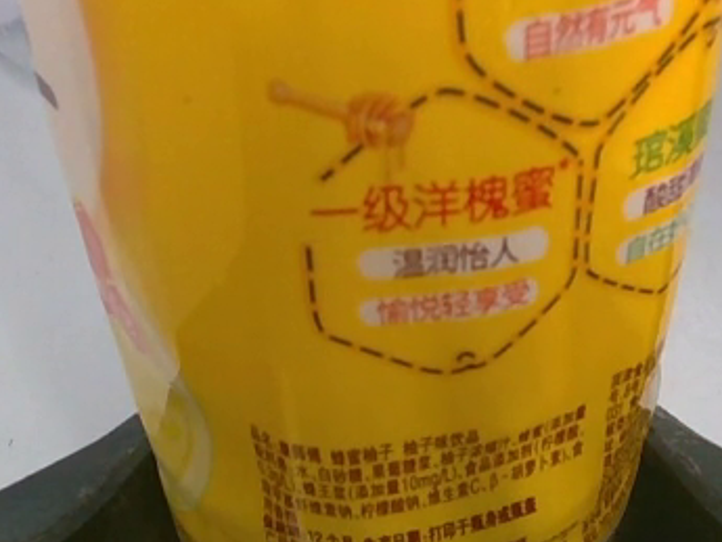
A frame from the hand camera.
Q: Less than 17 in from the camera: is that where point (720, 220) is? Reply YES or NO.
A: YES
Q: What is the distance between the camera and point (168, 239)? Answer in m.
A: 0.068
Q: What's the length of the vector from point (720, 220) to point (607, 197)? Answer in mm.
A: 254
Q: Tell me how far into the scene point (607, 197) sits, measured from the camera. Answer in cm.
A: 6.6
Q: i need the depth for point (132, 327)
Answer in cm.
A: 7.9
